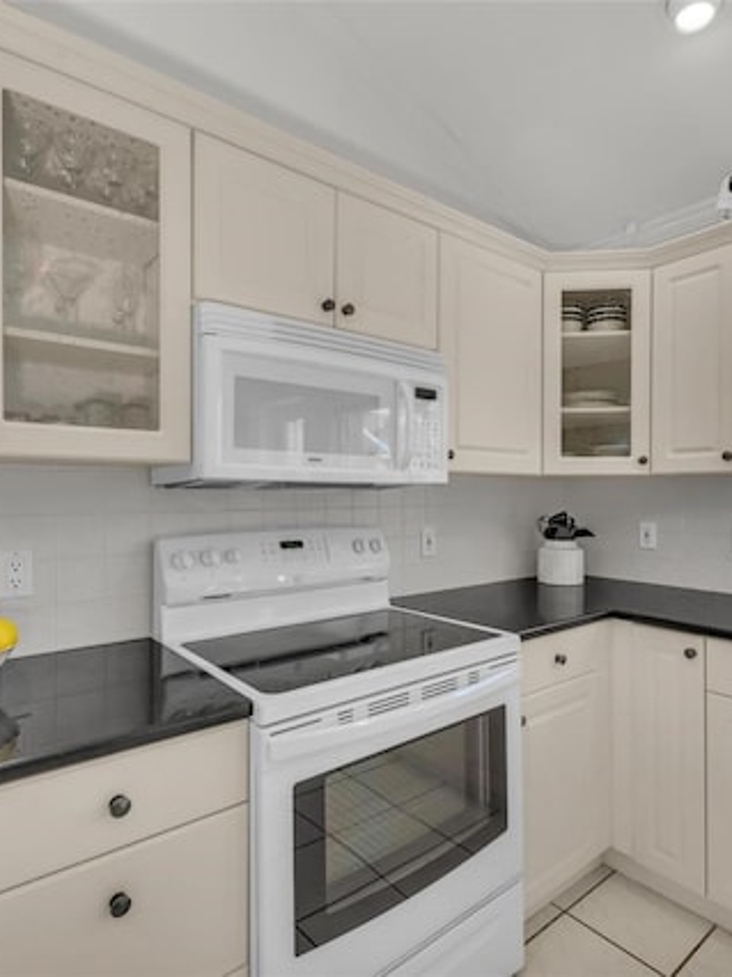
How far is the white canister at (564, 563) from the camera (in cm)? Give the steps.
Endpoints: (536, 562), (585, 562)
Real span ≈ 20.3 cm
Span in the image = 585 - 536 = 49 px
Focal length ≈ 610 px
Depth = focal length · real span / span in the image = 610 · 20.3 / 49 = 252.7 cm
